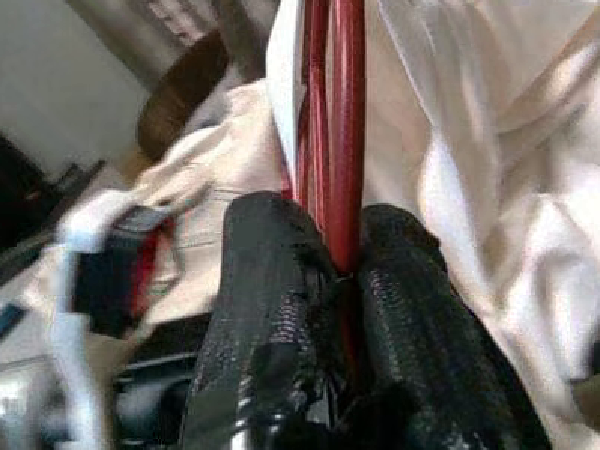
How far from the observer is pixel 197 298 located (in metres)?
0.418

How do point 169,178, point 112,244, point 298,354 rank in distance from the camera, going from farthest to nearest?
1. point 169,178
2. point 112,244
3. point 298,354

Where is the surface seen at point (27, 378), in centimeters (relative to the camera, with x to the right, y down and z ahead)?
(-10.0, 5.6, 22.5)

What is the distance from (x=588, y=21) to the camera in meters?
0.279

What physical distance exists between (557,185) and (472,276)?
7.2cm

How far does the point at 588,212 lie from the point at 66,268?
0.652 ft

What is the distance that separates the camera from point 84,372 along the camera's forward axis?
20.7 cm

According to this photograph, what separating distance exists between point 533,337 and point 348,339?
158mm

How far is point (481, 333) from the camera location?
0.068 m

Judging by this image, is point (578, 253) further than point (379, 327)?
Yes

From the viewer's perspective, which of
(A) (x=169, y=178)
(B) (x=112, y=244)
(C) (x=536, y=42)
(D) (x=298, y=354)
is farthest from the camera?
(A) (x=169, y=178)

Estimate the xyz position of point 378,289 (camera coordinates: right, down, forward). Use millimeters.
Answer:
(9, 7, 72)

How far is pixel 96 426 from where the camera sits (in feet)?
0.688

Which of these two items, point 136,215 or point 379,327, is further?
point 136,215

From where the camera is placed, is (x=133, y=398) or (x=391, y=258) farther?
(x=133, y=398)

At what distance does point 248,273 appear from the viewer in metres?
0.071

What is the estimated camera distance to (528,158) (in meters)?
0.269

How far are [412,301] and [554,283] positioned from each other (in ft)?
0.580

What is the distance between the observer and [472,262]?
0.212m

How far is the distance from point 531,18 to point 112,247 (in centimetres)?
20.8

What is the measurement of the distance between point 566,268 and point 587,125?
0.076 m

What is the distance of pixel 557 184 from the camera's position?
25.6 cm

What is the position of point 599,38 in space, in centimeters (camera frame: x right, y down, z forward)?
(14.2, -8.8, 28.1)
